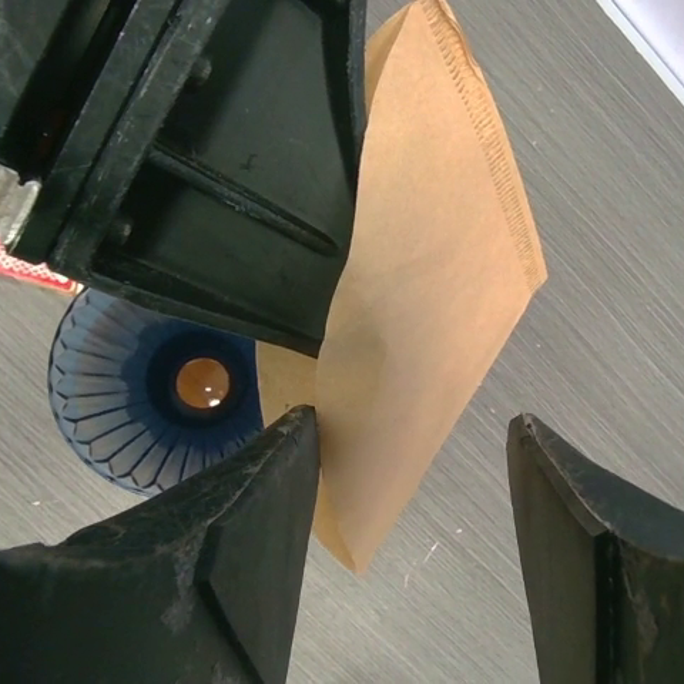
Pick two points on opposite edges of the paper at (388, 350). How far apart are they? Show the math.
Real span ≈ 11.9 cm
Edges: (320, 540), (485, 83)
Span in pixels = sqrt((485 - 320)^2 + (540 - 83)^2) = 486 px
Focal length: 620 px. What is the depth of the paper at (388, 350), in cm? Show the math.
Depth = focal length * real span / span in pixels = 620 * 11.9 / 486 = 15.2 cm
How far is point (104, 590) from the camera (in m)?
0.049
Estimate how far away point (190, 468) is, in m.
0.252
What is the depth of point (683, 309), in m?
0.526
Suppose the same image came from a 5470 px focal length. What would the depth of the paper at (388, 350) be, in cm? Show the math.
Depth = focal length * real span / span in pixels = 5470 * 11.9 / 486 = 133.9 cm
